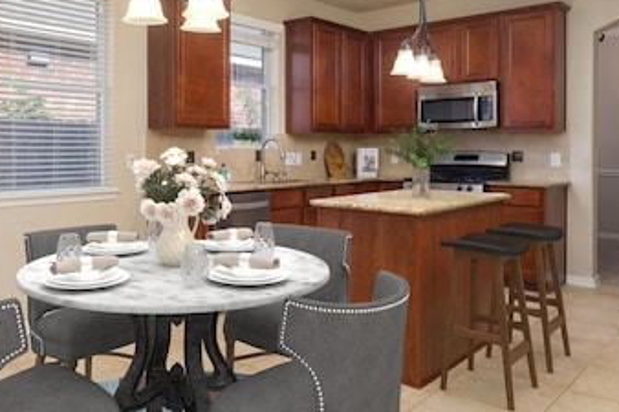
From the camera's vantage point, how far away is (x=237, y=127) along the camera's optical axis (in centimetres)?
546

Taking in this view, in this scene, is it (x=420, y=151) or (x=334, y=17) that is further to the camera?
(x=334, y=17)

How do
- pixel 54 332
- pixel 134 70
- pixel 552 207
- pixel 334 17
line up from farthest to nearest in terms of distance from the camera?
pixel 334 17 > pixel 552 207 > pixel 134 70 > pixel 54 332

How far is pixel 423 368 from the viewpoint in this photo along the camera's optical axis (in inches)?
132

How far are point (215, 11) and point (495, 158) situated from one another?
14.1ft

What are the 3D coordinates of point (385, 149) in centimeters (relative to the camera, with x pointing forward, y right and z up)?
(678, 82, 65)

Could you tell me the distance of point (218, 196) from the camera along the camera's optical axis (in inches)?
88.4

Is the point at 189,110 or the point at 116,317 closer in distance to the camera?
the point at 116,317

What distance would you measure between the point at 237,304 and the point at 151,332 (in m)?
0.62

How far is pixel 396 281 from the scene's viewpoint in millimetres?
1733

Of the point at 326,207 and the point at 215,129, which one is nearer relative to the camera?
the point at 326,207

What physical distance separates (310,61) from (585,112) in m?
2.49

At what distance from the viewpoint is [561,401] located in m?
3.18

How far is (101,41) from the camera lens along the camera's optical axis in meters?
4.12

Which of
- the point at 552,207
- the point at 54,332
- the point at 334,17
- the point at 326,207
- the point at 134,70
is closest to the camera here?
the point at 54,332

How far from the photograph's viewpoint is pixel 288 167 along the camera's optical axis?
596 centimetres

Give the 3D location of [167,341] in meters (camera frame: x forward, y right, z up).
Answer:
(2.18, -0.54, -0.50)

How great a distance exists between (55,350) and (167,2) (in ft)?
9.91

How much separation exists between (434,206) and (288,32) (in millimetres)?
3118

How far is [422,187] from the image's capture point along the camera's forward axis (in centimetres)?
382

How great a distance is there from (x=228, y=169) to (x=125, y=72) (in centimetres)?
140

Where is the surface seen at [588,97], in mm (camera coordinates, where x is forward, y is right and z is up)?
(5527, 2434, 972)

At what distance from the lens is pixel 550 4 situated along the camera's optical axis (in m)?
5.31
